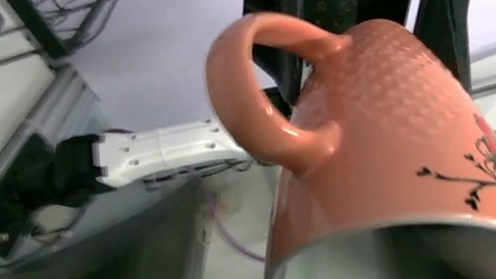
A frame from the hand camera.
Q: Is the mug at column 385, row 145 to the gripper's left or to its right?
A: right
